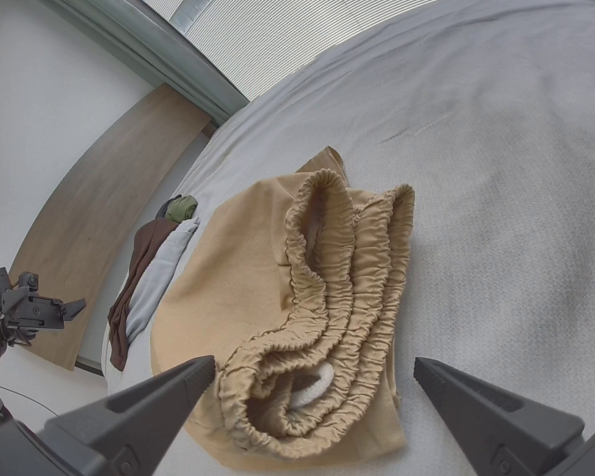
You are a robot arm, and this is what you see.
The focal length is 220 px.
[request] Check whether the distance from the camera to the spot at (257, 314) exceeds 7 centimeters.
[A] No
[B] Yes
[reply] [B]
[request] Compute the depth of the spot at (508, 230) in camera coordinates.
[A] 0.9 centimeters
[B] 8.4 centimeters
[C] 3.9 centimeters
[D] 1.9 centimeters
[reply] [B]
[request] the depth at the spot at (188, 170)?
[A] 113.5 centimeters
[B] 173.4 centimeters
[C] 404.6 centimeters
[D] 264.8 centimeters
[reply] [A]
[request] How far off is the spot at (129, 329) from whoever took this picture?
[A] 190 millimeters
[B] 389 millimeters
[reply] [B]
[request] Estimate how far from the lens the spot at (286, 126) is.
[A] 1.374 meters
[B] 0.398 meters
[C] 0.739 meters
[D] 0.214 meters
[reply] [B]
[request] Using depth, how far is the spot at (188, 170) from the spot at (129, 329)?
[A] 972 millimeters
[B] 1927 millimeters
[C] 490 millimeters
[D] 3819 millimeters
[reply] [A]
